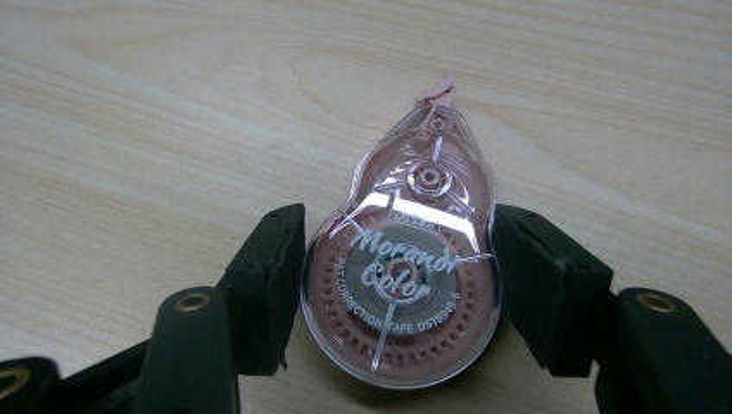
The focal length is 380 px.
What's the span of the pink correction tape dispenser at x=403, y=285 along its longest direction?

6.4 centimetres

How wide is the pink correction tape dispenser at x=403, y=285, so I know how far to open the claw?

4.1 centimetres

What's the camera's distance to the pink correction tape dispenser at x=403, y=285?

7.8 centimetres

